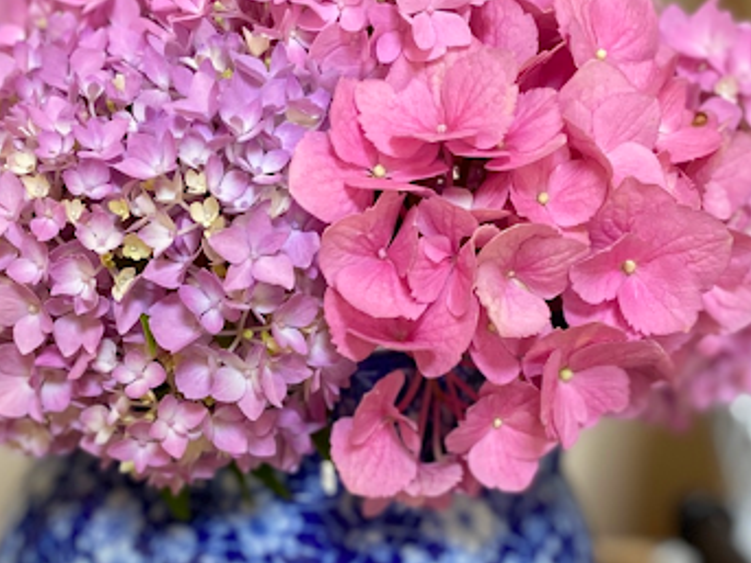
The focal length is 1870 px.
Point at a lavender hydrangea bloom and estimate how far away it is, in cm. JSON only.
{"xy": [139, 220], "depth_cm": 42.7}
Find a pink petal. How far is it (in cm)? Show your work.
Position in the image: (478, 97)
Edges: (471, 147), (484, 49)
Apparent span = sqrt((484 - 471)^2 + (147 - 49)^2) = 99 px
Real span: about 2.2 cm
Depth = focal length * real span / apparent span = 1870 * 2.2 / 99 = 41.6 cm
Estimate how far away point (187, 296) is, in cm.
42.2
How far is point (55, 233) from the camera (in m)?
0.427
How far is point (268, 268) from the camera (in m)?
0.416
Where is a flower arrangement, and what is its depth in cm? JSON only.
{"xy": [340, 189], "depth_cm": 41.5}
